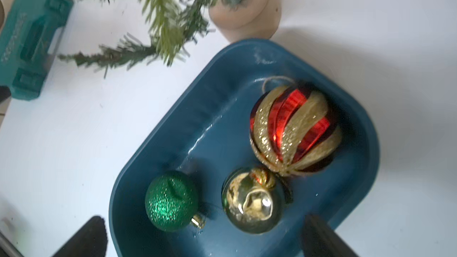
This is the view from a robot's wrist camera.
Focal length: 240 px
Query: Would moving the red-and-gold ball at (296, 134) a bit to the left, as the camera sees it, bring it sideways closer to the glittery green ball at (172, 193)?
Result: yes
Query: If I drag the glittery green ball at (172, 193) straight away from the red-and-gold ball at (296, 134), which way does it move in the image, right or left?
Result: left
